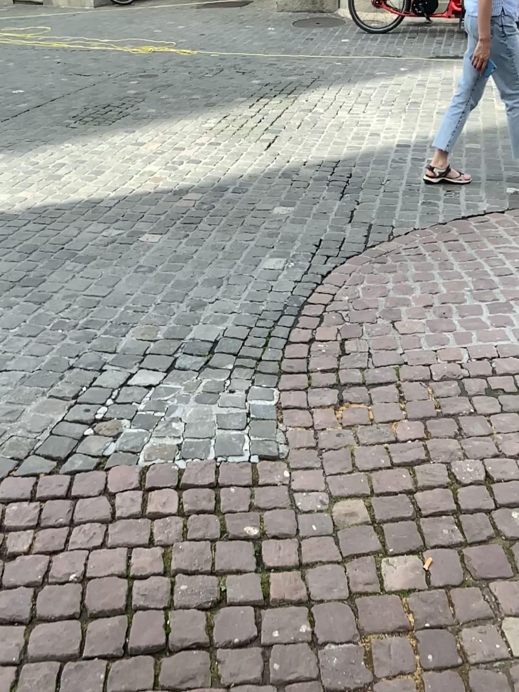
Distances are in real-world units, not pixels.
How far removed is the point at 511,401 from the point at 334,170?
248cm

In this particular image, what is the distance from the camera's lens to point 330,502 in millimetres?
2125

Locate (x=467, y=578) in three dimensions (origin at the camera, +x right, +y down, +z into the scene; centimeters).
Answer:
(50, 56, 184)

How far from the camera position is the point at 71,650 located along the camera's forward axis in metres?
1.72

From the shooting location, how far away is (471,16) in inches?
158

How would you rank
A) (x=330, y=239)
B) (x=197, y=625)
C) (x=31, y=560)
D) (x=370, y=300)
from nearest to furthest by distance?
1. (x=197, y=625)
2. (x=31, y=560)
3. (x=370, y=300)
4. (x=330, y=239)

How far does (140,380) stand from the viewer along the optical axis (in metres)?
2.70

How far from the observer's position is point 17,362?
2845 millimetres

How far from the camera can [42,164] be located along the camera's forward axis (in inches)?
198

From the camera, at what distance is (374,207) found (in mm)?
4099

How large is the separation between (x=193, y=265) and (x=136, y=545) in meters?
1.78

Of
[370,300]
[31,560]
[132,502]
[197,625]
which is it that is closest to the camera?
[197,625]

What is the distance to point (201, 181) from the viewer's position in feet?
14.9

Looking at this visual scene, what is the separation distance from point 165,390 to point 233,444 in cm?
40

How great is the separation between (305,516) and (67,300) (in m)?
1.65

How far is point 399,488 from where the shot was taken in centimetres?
215

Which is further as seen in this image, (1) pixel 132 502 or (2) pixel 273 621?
(1) pixel 132 502

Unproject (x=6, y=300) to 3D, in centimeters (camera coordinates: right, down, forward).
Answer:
(-108, -19, 328)

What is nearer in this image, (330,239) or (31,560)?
(31,560)

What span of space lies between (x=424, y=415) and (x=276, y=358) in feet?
2.04

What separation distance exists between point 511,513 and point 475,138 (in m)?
3.55

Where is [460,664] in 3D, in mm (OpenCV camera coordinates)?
(435, 689, 1638)
